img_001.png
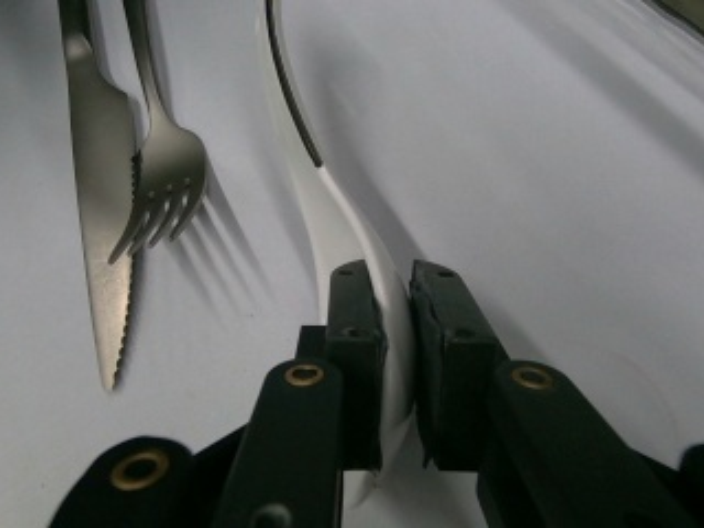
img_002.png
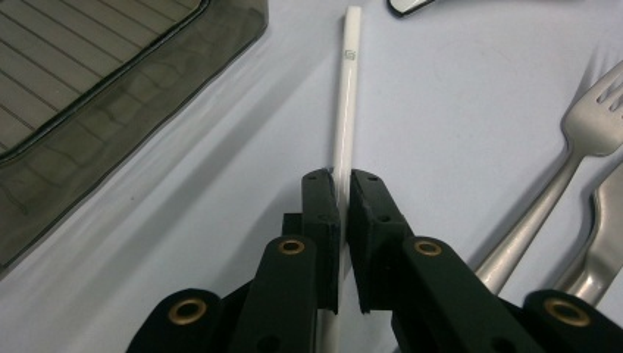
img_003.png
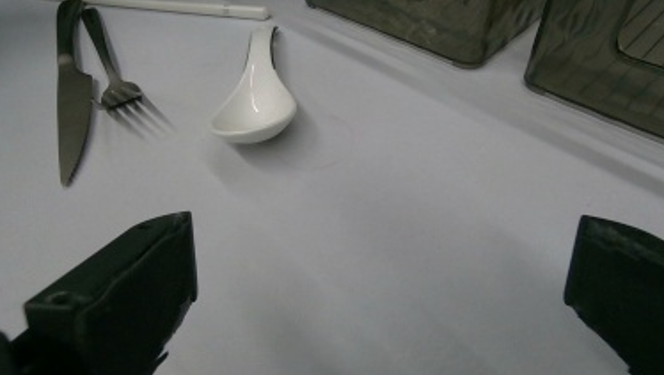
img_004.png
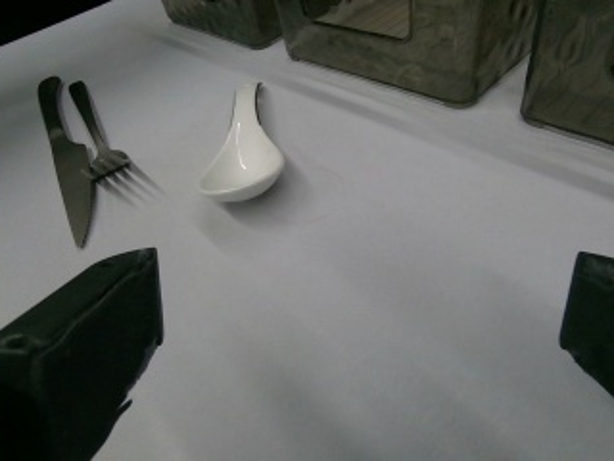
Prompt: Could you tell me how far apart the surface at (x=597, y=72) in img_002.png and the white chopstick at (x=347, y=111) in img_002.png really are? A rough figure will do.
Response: Approximately 5 inches.

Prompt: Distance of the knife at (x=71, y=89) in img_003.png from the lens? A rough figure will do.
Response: Approximately 10 inches.

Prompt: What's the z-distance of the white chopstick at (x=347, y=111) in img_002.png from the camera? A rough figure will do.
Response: Approximately 5 inches.

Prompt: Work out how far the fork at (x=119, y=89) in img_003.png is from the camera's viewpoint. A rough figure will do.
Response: Approximately 9 inches.

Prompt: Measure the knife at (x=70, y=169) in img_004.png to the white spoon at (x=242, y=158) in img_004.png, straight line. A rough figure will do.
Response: Approximately 5 inches.

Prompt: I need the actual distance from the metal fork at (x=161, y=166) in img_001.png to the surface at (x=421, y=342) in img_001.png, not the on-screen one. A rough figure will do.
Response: Approximately 4 inches.

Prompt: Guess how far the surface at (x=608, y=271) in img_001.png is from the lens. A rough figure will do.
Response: Approximately 4 inches.

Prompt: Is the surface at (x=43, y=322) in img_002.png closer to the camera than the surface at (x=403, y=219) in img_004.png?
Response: Yes.

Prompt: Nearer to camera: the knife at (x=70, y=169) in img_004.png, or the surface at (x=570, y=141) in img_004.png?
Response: The surface at (x=570, y=141) in img_004.png.

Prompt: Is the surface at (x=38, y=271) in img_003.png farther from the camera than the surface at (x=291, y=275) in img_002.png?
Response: Yes.

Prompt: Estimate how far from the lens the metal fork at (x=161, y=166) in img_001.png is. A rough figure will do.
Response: Approximately 6 inches.

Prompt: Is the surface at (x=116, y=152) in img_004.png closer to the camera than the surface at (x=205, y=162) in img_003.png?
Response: No.

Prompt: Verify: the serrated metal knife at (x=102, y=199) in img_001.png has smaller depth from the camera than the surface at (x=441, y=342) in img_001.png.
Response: No.

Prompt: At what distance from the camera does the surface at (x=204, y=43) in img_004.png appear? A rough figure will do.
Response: Approximately 14 inches.

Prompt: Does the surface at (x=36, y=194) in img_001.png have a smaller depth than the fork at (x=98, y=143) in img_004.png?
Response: Yes.

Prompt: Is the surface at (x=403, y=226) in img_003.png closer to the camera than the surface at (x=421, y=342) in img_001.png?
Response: No.

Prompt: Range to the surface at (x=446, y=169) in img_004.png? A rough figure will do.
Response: Approximately 7 inches.

